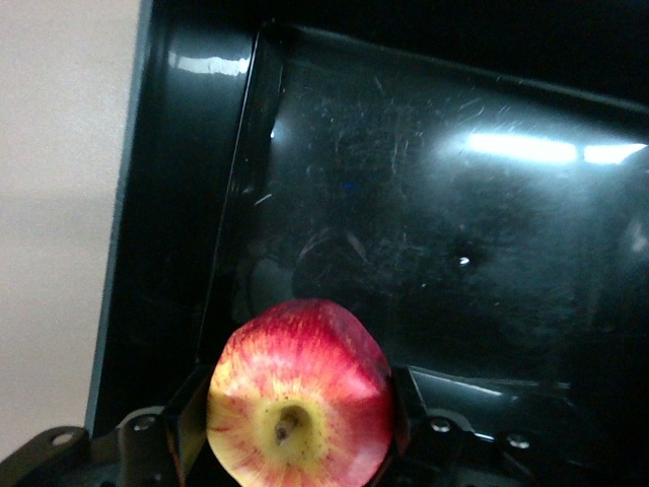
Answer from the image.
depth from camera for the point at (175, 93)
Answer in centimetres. about 15.8 centimetres
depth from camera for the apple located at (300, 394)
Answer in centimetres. about 12.6 centimetres
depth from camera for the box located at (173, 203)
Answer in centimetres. about 17.9 centimetres
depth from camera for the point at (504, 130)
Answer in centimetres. about 22.0 centimetres
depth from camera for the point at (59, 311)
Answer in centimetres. about 26.5 centimetres
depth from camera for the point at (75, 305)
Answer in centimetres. about 26.3 centimetres
